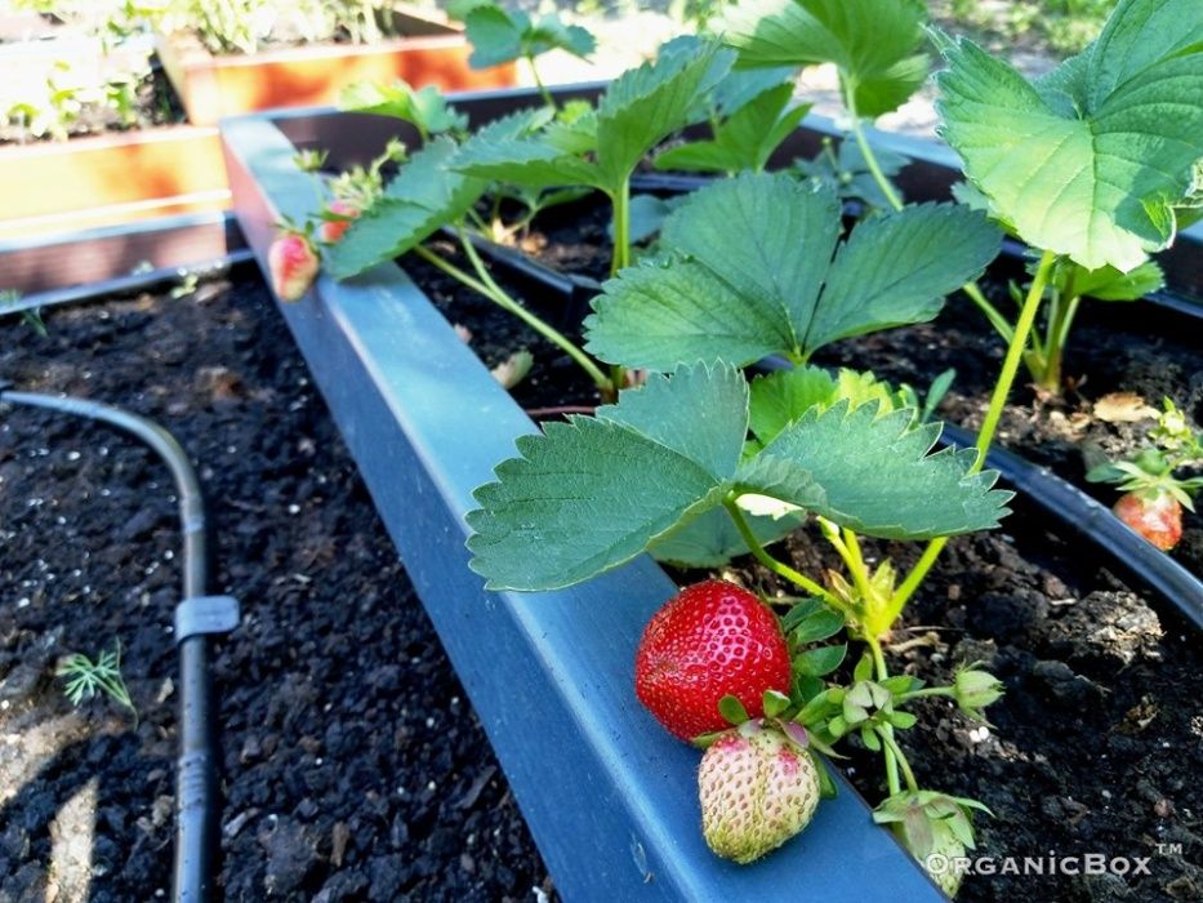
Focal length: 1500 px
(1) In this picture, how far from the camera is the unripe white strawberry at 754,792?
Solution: approximately 29.9cm
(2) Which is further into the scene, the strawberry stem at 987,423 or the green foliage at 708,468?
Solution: the strawberry stem
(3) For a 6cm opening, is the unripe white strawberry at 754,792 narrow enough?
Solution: yep
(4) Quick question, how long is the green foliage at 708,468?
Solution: approximately 11.0cm
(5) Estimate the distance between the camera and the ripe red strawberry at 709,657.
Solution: approximately 31.8cm
